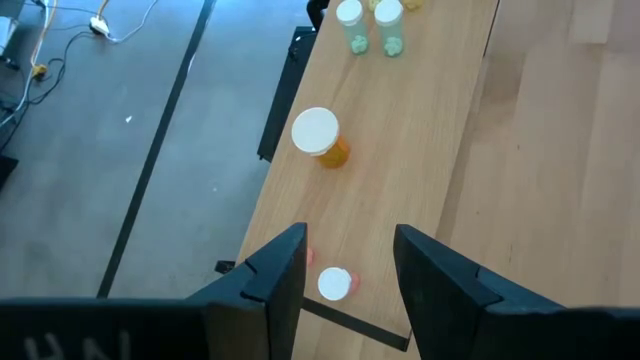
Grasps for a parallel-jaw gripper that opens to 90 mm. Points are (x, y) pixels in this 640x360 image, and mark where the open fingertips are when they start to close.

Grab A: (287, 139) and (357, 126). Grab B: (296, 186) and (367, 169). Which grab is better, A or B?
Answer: A

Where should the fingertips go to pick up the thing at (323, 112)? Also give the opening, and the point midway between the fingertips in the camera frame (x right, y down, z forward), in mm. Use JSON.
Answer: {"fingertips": [[295, 159], [350, 122]], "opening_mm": 66, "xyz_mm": [0, -42, 320]}

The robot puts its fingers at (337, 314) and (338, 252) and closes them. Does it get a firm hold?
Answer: Yes

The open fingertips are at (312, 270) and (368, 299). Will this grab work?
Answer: Yes

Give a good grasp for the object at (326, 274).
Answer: [[315, 281], [366, 284]]

